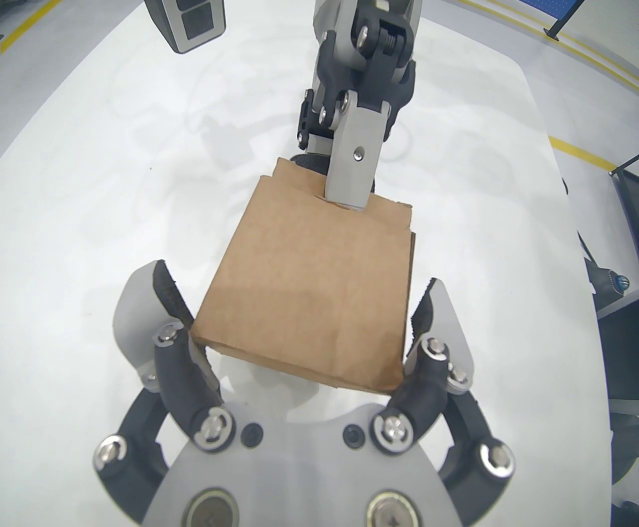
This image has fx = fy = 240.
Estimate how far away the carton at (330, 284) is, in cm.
10.3
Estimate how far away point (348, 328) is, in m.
0.095
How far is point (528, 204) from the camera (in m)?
0.260
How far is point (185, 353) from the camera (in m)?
0.075
